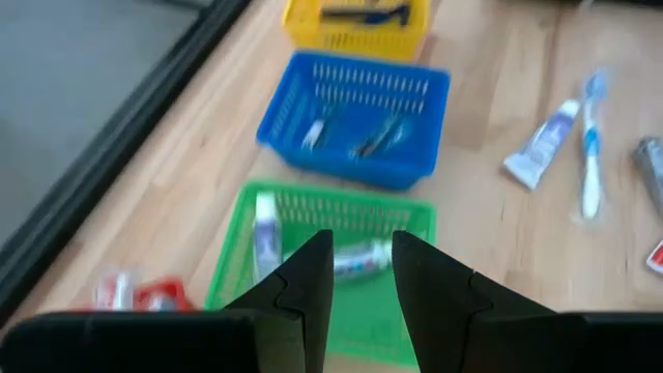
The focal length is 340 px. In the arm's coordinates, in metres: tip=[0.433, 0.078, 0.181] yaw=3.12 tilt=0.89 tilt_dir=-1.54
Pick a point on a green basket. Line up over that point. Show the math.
Green basket: at (357, 307)
Where the gripper would land: (364, 332)
Gap right in the picture ≈ -0.005 m
Gap up in the picture ≈ 0.019 m
Picture right, in the arm's axes = (cos(yaw), sin(yaw)) = (cos(3.12), sin(3.12)) = (-1.000, 0.022)
Picture up, in the arm's axes = (-sin(yaw), cos(yaw)) = (-0.022, -1.000)
Move = gap right * picture right + gap up * picture up = -0.005 * (-1.000, 0.022) + 0.019 * (-0.022, -1.000) = (0.005, -0.019) m
Target = tip + move = (0.433, 0.078) + (0.005, -0.019) = (0.438, 0.059) m
Distance to move = sqrt(0.005^2 + (-0.019)^2) = 0.01965 m
Lined up to begin with (within 0.02 m)? 0.01965 < 0.02, so yes
